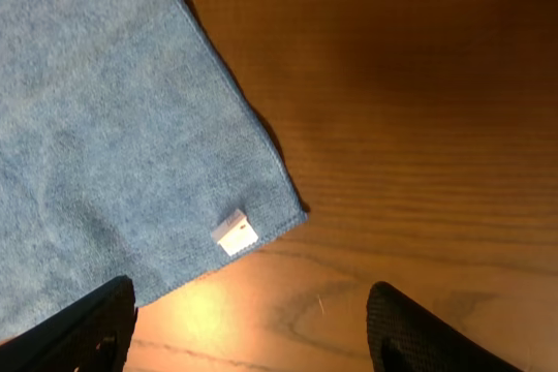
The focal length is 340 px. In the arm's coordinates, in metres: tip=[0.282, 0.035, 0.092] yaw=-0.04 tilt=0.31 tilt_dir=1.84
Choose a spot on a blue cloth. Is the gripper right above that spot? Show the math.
Blue cloth: pixel (98, 148)
Where the gripper would land: (267, 219)
Gap right in the picture ≈ -0.104 m
Gap up in the picture ≈ 0.041 m
Picture right, in the arm's axes = (cos(yaw), sin(yaw)) = (cos(-0.04), sin(-0.04)) = (0.999, -0.040)
Picture up, in the arm's axes = (-sin(yaw), cos(yaw)) = (0.040, 0.999)
Move = gap right × picture right + gap up × picture up = -0.104 × (0.999, -0.040) + 0.041 × (0.040, 0.999) = (-0.102, 0.045) m
Target = tip + move = (0.282, 0.035) + (-0.102, 0.045) = (0.180, 0.080) m
Distance to move = √((-0.102)² + 0.045²) = 0.111 m
Lined up (within 0.02 m)? 0.111 ≥ 0.02, so no
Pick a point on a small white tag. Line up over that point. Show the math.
Small white tag: pixel (236, 236)
Where the gripper would land: (267, 219)
Gap right in the picture ≈ -0.019 m
Gap up in the picture ≈ -0.011 m
Picture right, in the arm's axes = (cos(yaw), sin(yaw)) = (cos(-0.04), sin(-0.04)) = (0.999, -0.040)
Picture up, in the arm's axes = (-sin(yaw), cos(yaw)) = (0.040, 0.999)
Move = gap right × picture right + gap up × picture up = -0.019 × (0.999, -0.040) + (-0.011) × (0.040, 0.999) = (-0.019, -0.010) m
Target = tip + move = (0.282, 0.035) + (-0.019, -0.010) = (0.263, 0.025) m
Distance to move = √((-0.019)² + (-0.010)²) = 0.021 m
Lined up to begin with (within 0.02 m)? 0.021 ≥ 0.02, so no
